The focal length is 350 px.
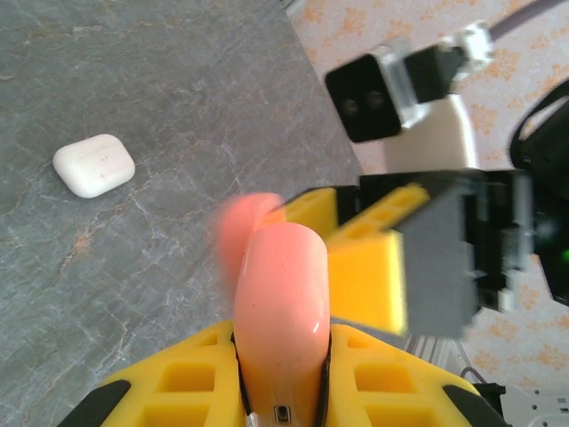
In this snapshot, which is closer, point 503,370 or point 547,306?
point 547,306

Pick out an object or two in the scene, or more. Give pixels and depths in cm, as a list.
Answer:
- closed white case (93, 164): 27.7 cm
- pink charging case (279, 275): 7.1 cm

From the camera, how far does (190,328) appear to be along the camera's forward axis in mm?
314

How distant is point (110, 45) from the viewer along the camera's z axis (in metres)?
0.353

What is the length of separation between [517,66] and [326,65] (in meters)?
0.350

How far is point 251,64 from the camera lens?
0.537 m

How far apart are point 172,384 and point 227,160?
1.223ft

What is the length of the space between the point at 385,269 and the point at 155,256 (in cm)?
25.0

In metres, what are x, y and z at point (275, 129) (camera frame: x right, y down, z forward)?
(-0.008, -0.127, 0.525)

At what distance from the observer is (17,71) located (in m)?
0.278

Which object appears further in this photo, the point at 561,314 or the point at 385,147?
the point at 561,314

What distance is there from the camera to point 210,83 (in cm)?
44.9

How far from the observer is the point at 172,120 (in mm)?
380

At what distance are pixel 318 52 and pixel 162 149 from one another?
1.710 feet

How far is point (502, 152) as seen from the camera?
630 mm

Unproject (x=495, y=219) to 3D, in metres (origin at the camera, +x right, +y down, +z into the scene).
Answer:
(0.090, 0.002, 0.145)

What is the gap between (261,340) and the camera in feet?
0.217

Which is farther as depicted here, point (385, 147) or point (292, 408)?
point (385, 147)
